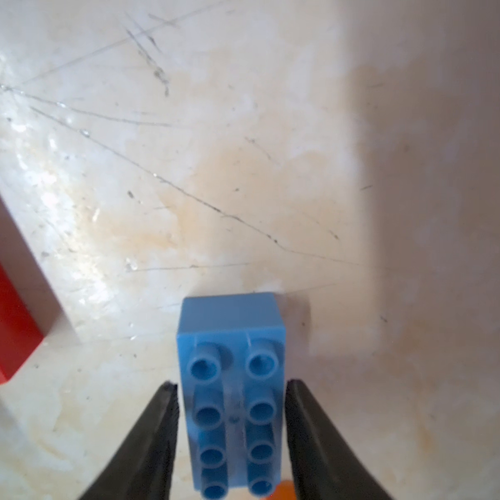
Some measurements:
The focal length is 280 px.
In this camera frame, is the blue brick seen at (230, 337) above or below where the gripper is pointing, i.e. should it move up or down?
up
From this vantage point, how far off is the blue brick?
81 mm
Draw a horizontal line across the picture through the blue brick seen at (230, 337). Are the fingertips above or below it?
below
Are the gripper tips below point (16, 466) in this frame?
no
